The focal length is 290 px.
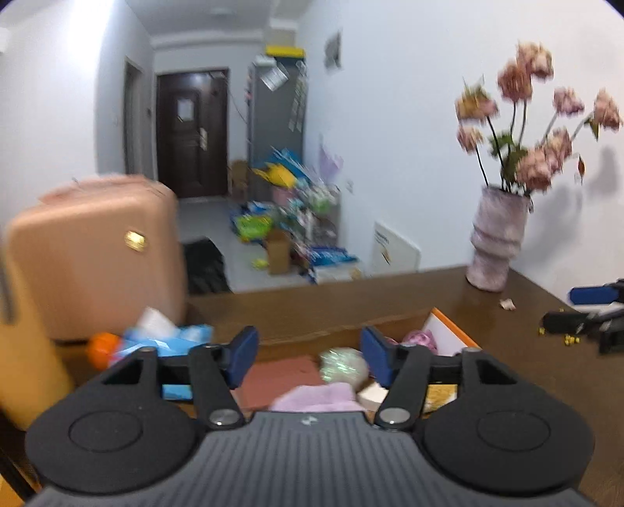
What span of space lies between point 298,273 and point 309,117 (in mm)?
1527

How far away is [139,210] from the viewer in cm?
33.4

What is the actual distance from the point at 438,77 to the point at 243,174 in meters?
3.435

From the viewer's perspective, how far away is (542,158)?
1.160ft

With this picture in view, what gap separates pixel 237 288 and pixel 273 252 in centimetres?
37.8

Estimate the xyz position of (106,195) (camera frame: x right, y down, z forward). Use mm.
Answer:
(-295, -94, 337)

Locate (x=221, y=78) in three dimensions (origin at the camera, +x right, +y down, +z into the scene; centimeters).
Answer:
(-137.5, -279.7, 370.0)

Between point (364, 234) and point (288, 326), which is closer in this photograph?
point (288, 326)

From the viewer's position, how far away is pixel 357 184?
5.875ft

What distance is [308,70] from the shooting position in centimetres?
243.5

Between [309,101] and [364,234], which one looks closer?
[364,234]

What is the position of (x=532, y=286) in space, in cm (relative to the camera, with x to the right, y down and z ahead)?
(61.3, 7.3, 63.2)

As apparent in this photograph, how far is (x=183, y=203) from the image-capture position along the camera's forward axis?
4219 millimetres

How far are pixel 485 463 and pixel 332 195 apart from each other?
6.807 feet

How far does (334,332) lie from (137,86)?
410.4 centimetres

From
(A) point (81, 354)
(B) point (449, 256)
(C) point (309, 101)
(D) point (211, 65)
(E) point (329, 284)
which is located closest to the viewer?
(A) point (81, 354)

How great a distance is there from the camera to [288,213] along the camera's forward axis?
8.207 feet

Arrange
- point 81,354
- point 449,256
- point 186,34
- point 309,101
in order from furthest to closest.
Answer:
point 186,34 → point 309,101 → point 449,256 → point 81,354

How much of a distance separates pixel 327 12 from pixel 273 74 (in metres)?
0.871

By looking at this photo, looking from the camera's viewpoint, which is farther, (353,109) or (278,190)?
(278,190)

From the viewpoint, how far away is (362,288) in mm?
615

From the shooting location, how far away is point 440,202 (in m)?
1.084

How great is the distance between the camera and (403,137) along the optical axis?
1258 mm
